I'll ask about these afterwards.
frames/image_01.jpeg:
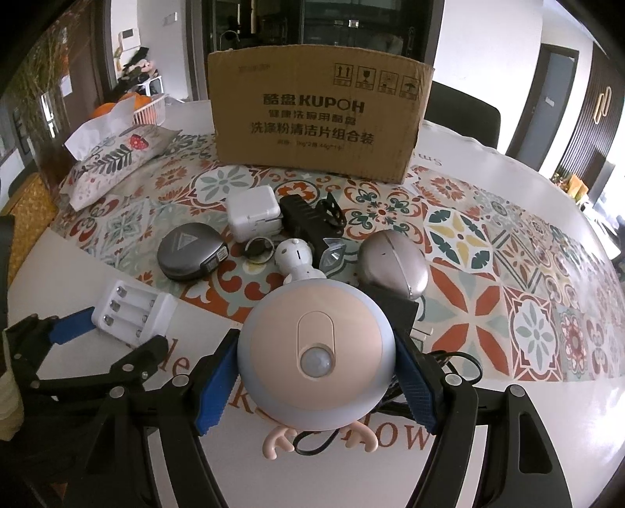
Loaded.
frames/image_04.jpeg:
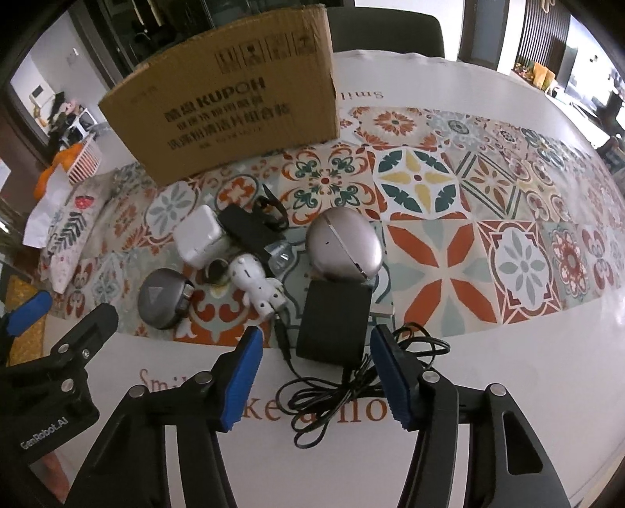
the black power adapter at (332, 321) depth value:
143 millimetres
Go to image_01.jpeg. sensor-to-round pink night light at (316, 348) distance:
85 millimetres
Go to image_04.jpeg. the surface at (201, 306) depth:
188 millimetres
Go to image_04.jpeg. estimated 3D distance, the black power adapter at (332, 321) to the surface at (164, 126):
241 millimetres
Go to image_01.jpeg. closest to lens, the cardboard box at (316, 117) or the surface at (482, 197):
the cardboard box at (316, 117)
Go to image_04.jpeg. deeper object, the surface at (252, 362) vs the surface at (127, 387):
the surface at (127, 387)
